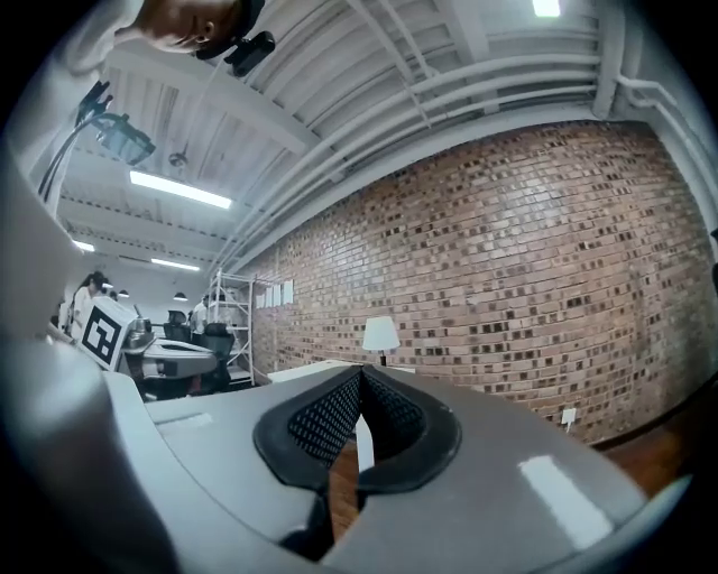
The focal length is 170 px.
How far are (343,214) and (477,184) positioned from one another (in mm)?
1226

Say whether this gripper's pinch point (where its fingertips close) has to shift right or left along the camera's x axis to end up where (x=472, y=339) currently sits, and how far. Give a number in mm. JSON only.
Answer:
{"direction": "right", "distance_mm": 679}

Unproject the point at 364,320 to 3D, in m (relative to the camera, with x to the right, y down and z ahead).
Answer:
(0.032, 0.288, 1.343)

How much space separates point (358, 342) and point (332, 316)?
1.183 ft

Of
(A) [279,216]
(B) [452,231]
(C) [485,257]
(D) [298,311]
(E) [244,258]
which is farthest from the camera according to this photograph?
(E) [244,258]

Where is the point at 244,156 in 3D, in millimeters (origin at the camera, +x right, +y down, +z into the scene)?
(-1404, -1552, 1519)

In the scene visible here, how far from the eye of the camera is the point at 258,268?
277.3cm

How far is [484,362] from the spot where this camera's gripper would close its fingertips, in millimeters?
1098

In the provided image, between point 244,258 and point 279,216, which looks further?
point 244,258

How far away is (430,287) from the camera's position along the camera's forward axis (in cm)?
108.0

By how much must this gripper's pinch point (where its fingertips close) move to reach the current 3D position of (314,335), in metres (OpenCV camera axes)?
(-0.455, 0.471, 1.546)

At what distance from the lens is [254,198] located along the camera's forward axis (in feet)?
7.489

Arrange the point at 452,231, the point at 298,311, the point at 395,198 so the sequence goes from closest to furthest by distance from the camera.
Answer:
the point at 452,231 < the point at 395,198 < the point at 298,311

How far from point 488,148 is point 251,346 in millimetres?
3947

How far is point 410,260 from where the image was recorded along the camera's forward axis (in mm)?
1189

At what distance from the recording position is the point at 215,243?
3245 mm

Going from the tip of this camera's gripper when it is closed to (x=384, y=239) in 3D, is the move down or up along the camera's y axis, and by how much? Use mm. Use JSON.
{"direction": "up", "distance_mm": 420}

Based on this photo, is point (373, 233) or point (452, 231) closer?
point (452, 231)

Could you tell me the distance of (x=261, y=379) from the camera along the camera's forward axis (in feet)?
7.421

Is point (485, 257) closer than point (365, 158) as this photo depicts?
Yes

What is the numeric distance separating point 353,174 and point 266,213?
1.268 metres

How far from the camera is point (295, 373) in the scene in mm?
1052

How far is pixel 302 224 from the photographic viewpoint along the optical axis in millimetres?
2112

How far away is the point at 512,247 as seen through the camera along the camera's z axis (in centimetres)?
80.7

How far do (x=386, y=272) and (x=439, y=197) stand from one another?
69.8cm

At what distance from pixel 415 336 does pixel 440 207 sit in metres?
0.934

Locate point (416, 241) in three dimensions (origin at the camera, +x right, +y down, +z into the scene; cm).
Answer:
(41.2, -31.2, 117.9)
